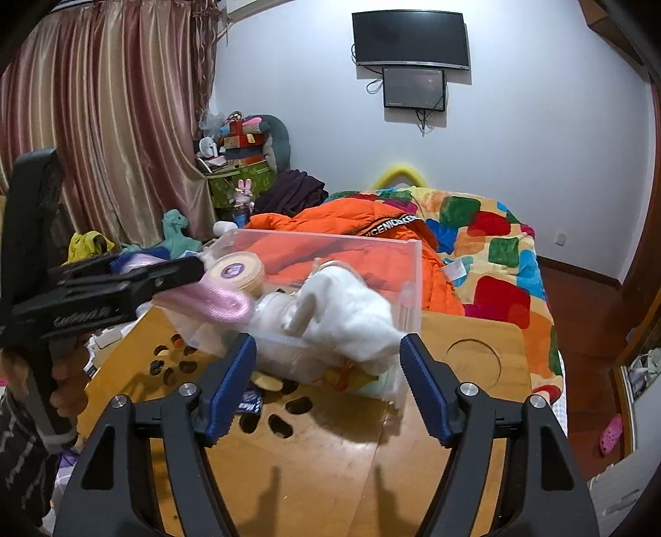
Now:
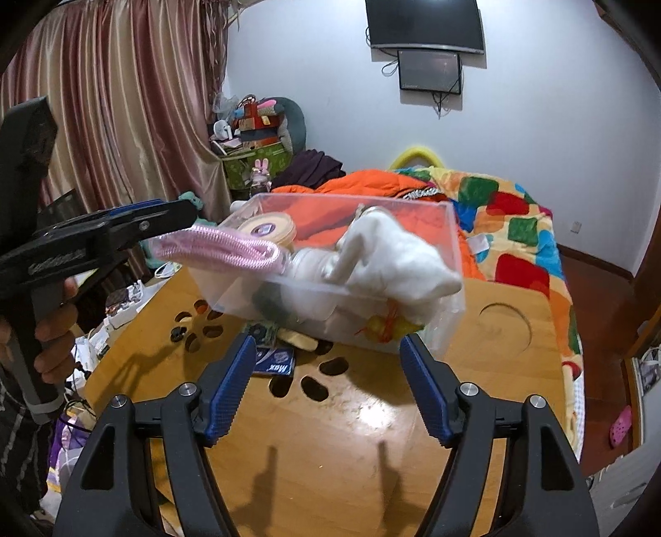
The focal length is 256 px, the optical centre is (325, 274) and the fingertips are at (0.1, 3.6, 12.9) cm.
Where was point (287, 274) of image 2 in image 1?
[253, 322]
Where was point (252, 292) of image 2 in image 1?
[222, 332]
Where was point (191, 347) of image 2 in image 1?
[169, 380]
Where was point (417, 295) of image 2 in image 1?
[364, 355]
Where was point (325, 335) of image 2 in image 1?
[291, 375]
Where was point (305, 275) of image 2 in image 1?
[269, 323]
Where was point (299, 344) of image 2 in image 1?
[265, 385]
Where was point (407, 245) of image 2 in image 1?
[360, 304]
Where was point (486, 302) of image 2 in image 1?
[455, 339]
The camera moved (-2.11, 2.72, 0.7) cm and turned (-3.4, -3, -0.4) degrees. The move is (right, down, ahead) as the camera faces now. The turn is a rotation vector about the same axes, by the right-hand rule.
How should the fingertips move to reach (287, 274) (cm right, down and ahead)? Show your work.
In image 1: (253, 322)
Lens distortion: too large to triangulate
Depth by eye ≈ 20.9 cm
Right of the camera = (x - centre x) * depth / focal length = (287 - 325) * 20.9 / 256 = -3.1 cm
Down from the camera = (y - centre y) * depth / focal length = (274 - 274) * 20.9 / 256 = 0.0 cm
From the fingertips = (right, down, depth) - fingertips = (-3.1, 0.0, 20.9) - (0.1, 3.6, 12.9) = (-3.2, -3.6, 8.0) cm
Would the fingertips close on that exact spot? no
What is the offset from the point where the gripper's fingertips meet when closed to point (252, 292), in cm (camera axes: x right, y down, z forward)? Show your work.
In image 1: (222, 332)
Lens distortion: too large to triangulate
Depth by eye ≈ 21.8 cm
Right of the camera ≈ -6.4 cm
Down from the camera ≈ 1.6 cm
From the fingertips = (right, down, depth) - fingertips = (-6.4, 1.6, 21.8) - (0.1, 3.6, 12.9) = (-6.5, -2.0, 8.9) cm
Would the fingertips close on that exact spot? no
